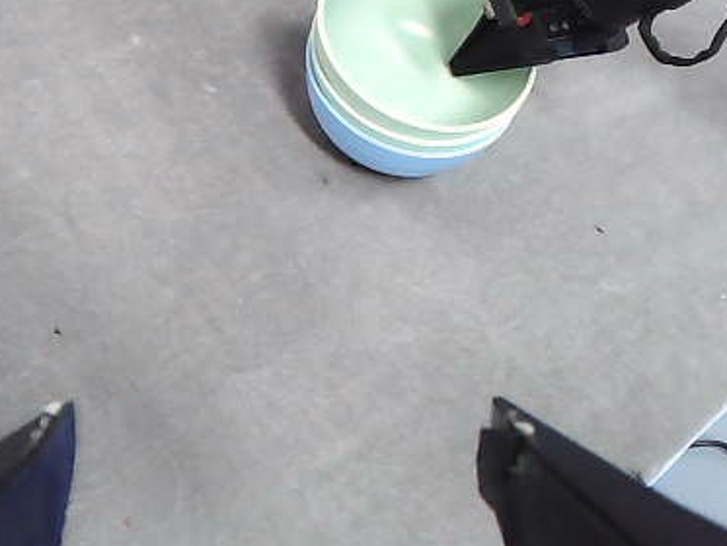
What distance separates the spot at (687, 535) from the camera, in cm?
9.4 centimeters.
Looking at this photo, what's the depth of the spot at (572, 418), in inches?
20.6 inches.
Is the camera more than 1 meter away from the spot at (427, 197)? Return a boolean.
False
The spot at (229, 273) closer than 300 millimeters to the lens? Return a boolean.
False
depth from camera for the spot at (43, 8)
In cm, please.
58.1 centimeters.
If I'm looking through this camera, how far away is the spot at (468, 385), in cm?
51.7 centimeters.
